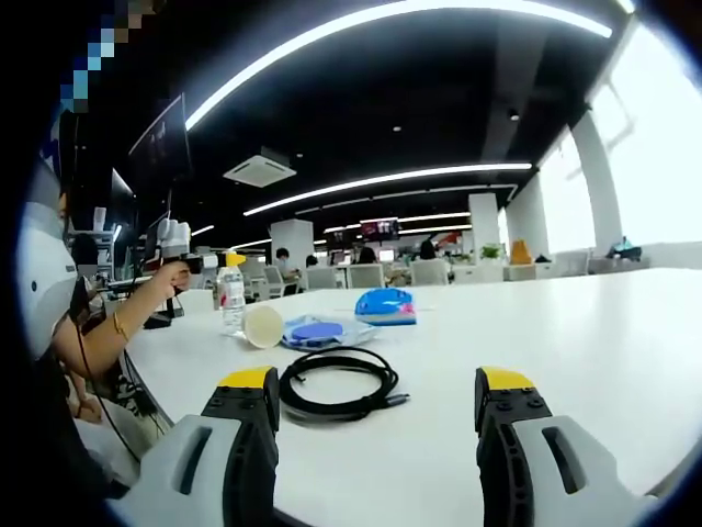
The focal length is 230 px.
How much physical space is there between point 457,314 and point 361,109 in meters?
2.88

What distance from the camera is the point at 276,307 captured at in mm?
817

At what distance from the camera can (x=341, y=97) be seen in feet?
7.17

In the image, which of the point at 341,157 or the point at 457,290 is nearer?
the point at 457,290

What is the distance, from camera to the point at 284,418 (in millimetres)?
161

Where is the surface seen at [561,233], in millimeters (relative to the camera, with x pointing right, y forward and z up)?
(2856, 2619, 521)

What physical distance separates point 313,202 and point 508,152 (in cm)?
414.8

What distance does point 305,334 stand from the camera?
0.38 m

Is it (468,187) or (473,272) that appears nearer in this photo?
(473,272)

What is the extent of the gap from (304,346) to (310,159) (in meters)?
3.78

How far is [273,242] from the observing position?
16.334ft

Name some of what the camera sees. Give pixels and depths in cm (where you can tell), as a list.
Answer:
- dark monitor [165, 143]
- white table [570, 329]
- clear bottle [231, 294]
- coiled black cable [335, 382]
- flat packet [318, 329]: 40.5 cm
- paper cup [262, 325]: 36.6 cm

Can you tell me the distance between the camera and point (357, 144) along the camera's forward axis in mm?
3227

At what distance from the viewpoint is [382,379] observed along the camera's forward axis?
9.02 inches

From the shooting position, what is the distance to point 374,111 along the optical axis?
2505 millimetres

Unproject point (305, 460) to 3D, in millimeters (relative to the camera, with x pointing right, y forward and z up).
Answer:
(-44, 112, -130)

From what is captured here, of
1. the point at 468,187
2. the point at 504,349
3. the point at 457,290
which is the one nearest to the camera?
the point at 504,349

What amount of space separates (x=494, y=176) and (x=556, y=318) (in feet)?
15.58
